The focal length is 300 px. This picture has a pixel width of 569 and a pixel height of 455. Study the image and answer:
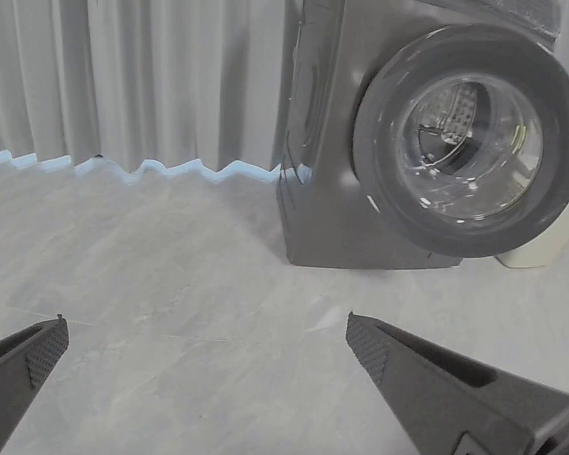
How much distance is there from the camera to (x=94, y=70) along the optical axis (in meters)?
0.855

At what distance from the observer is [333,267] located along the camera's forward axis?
90.5cm

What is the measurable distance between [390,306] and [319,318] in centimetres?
21.7

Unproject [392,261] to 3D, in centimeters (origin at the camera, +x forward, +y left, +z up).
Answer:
(92.0, -32.6, -10.6)

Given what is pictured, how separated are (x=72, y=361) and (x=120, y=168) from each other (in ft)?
2.783

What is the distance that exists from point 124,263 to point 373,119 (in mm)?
728

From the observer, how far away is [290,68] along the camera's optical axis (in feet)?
3.169

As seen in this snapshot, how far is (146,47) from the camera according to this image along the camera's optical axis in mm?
859

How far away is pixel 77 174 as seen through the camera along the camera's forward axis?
1027mm

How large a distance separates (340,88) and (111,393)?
768 mm

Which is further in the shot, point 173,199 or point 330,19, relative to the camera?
point 173,199

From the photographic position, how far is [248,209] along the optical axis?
1069 mm

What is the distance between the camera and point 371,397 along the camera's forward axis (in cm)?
63.5

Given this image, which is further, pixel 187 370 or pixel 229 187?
pixel 229 187

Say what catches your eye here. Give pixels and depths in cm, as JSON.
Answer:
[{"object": "dark grey washing machine", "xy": [340, 111], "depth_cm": 59.3}]

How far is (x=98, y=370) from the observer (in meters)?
0.531

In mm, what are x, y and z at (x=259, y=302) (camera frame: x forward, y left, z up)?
(774, 60, -194)

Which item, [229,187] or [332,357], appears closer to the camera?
[332,357]
